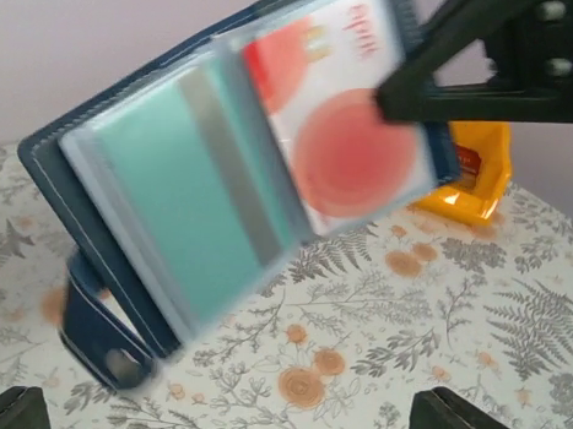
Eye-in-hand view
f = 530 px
Q: Should I advise someone starting from the red blotch to search to the left in the image for the teal card seen at (184, 195)?
A: yes
Q: Suppose someone pokes the card holder seen at (104, 218) so it slides right in the picture; does it go away from the centre or toward the centre of the frame?
A: toward the centre
Q: To place a cup beside the red blotch on the side away from the teal card seen at (184, 195), should it go left or right of the red blotch in the image?
A: right
Q: Reading the image line by line, starting at the top like a page of text, which of the red blotch or the teal card seen at (184, 195) comes earlier?
A: the red blotch
Q: Using screen coordinates where y increases downward, is the dy needed to move a cursor from the red blotch to the teal card seen at (184, 195) negative or positive?
A: positive
